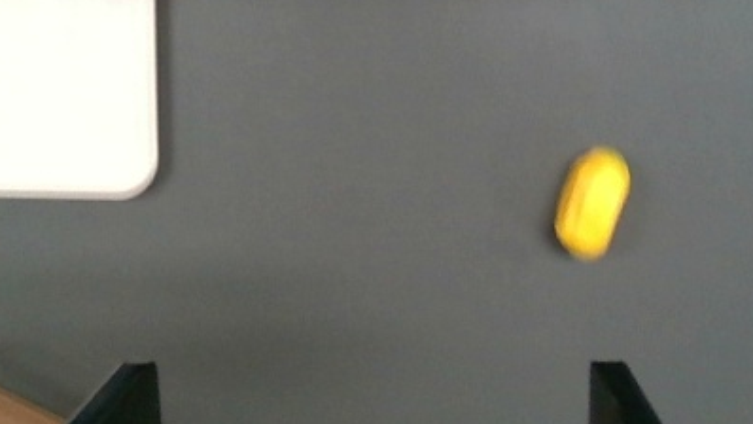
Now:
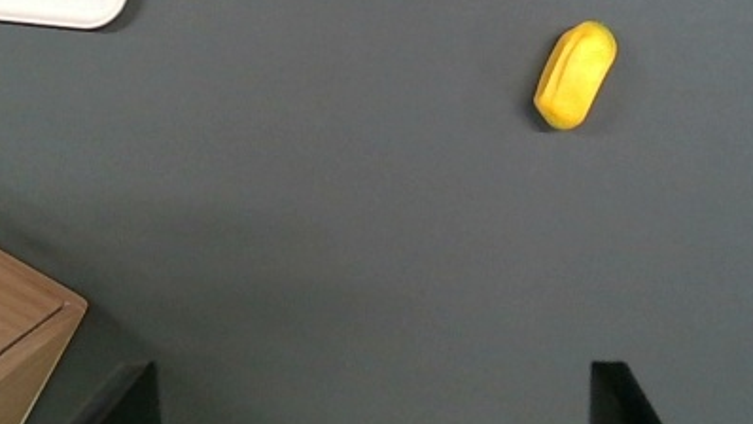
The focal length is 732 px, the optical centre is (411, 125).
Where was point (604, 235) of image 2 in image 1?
[637, 353]
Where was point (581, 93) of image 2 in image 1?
[602, 219]
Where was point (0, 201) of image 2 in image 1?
[47, 366]
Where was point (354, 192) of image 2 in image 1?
[389, 331]
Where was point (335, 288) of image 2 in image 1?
out of view
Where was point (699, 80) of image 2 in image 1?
[713, 195]
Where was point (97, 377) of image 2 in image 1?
out of view
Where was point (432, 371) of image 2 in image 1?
out of view
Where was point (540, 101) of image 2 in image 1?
[561, 232]
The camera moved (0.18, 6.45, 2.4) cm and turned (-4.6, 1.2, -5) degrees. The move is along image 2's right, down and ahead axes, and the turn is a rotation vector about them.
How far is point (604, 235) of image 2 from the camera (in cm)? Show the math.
In image 1: (637, 353)
Lens distortion: small
Without the rotation = (637, 353) rotated by (4.6, -1.2, 5) degrees = (598, 306)
Shift in y = 306 − 235 = 71 px
Pixels from centre = 306 − 125 = 181 px
Depth = (focal length × move down − pixels from centre × move ahead) ÷ shift = (732 × 6.45 − 181 × 2.4) ÷ 71 = (4721.4 − 434.4) ÷ 71 = 4287 ÷ 71 = 60.4 cm
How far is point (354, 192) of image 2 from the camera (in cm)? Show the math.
In image 1: (389, 331)
Lens distortion: small
Without the rotation = (389, 331) rotated by (4.6, -1.2, 5) degrees = (359, 266)
Shift in y = 266 − 192 = 74 px
Pixels from centre = 266 − 125 = 141 px
Depth = (focal length × move down − pixels from centre × move ahead) ÷ shift = (732 × 6.45 − 141 × 2.4) ÷ 74 = (4721.4 − 338.4) ÷ 74 = 4383 ÷ 74 = 59.2 cm
